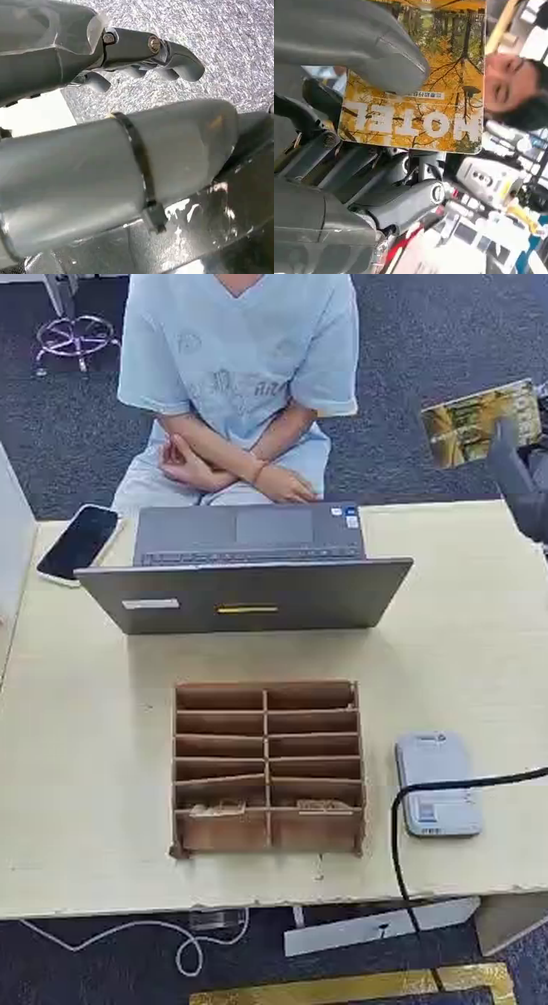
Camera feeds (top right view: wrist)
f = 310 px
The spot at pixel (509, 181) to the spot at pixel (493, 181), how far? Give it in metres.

0.09 m

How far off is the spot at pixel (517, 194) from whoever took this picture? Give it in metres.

1.77 m

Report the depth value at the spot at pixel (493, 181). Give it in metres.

1.72 m

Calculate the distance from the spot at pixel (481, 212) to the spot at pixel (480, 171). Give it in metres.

0.30 m

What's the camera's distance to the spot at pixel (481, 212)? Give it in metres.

1.87 m

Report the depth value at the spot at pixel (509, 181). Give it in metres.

1.69 m

